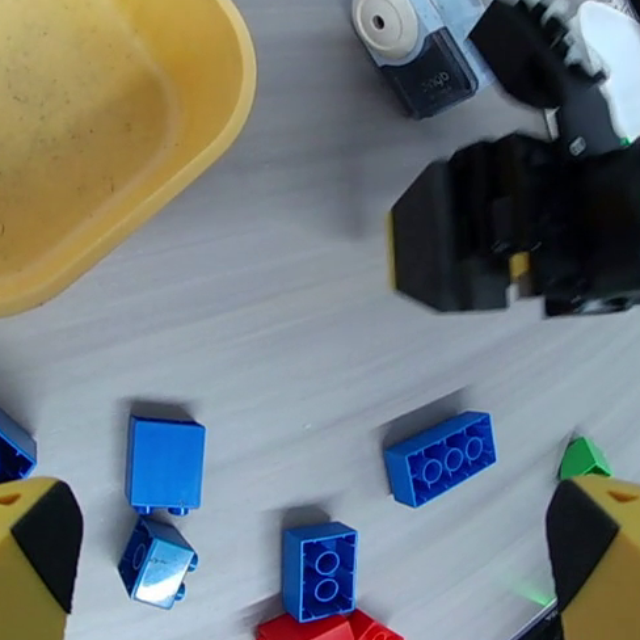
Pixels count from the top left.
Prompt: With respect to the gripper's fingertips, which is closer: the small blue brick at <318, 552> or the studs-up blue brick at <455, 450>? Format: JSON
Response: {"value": "small blue brick"}

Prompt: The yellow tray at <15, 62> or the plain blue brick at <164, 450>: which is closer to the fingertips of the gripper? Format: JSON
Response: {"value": "plain blue brick"}

